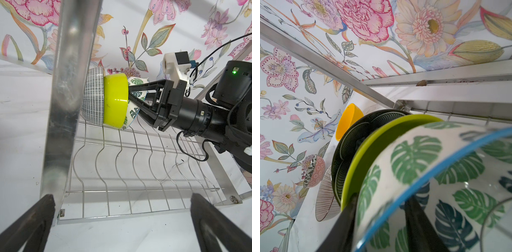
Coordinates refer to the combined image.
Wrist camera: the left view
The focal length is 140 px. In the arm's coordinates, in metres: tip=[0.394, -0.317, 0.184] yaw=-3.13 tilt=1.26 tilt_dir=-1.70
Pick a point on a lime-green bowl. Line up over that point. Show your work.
Lime-green bowl: pixel (115, 100)
Going straight down, the gripper lands at: (74, 239)
Gap right in the image ≈ 0.014 m
Gap up in the image ≈ 0.181 m
Image right, in the arm's axes = (cos(yaw), sin(yaw)) = (cos(-3.13), sin(-3.13)) = (-1.000, -0.012)
Image up, in the arm's axes = (-sin(yaw), cos(yaw)) = (0.012, -1.000)
Move = gap right * image right + gap up * image up = 0.014 * (-1.000, -0.012) + 0.181 * (0.012, -1.000) = (-0.012, -0.181) m
New position = tip + move = (0.394, -0.317) + (-0.012, -0.181) = (0.382, -0.498) m
Length of the move = sqrt((-0.012)^2 + (-0.181)^2) = 0.181 m
Already lined up (within 0.02 m)? 0.181 >= 0.02, so no
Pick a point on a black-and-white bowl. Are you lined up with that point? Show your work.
Black-and-white bowl: pixel (93, 98)
Going straight down, the gripper lands at: (74, 239)
Gap right in the image ≈ -0.025 m (measured in the arm's xy plane; from this camera angle, the point appears right of the landing spot)
Gap up in the image ≈ 0.169 m
Image right, in the arm's axes = (cos(yaw), sin(yaw)) = (cos(-3.13), sin(-3.13)) = (-1.000, -0.012)
Image up, in the arm's axes = (-sin(yaw), cos(yaw)) = (0.012, -1.000)
Move = gap right * image right + gap up * image up = -0.025 * (-1.000, -0.012) + 0.169 * (0.012, -1.000) = (0.027, -0.169) m
New position = tip + move = (0.394, -0.317) + (0.027, -0.169) = (0.421, -0.486) m
Length of the move = sqrt(0.027^2 + (-0.169)^2) = 0.171 m
Lined up (within 0.02 m)? 0.171 >= 0.02, so no
